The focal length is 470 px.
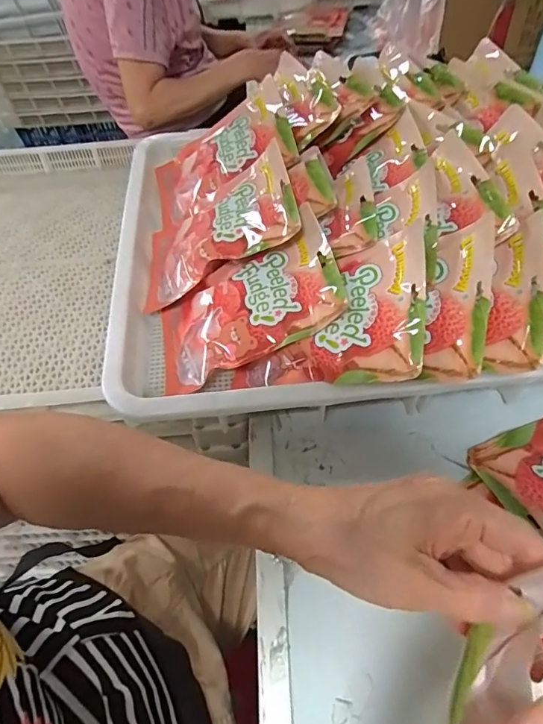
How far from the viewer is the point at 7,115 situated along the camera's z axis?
1591 mm

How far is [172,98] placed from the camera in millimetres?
975

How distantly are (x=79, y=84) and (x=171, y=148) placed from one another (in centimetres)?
102.1

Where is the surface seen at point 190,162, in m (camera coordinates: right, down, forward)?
(-0.112, -0.277, 0.663)

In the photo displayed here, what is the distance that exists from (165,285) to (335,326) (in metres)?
0.238

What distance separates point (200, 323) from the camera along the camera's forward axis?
512mm

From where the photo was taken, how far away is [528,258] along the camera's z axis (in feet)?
1.346

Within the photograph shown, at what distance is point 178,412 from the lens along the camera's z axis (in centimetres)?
44.0

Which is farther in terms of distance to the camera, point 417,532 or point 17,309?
point 17,309

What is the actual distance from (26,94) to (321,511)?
5.768ft

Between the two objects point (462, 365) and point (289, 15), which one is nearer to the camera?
point (462, 365)

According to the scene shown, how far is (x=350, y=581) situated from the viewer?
0.204 meters

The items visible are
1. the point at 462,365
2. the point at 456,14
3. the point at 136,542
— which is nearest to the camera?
the point at 462,365

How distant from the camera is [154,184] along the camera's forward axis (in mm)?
709

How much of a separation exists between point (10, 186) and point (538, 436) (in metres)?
0.902

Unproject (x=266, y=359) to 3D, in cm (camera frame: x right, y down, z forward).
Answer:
(-0.5, -0.2, 48.1)

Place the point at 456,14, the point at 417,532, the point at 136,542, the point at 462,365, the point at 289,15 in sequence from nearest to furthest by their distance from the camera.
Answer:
the point at 417,532 < the point at 462,365 < the point at 136,542 < the point at 456,14 < the point at 289,15

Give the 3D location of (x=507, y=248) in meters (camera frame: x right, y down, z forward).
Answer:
(0.223, -0.107, 0.436)

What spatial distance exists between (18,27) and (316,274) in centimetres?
143.4

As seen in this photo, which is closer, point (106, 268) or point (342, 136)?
point (342, 136)

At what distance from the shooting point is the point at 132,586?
1.623 ft

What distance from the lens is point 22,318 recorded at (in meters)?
0.641

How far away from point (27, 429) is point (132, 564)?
28.8 cm
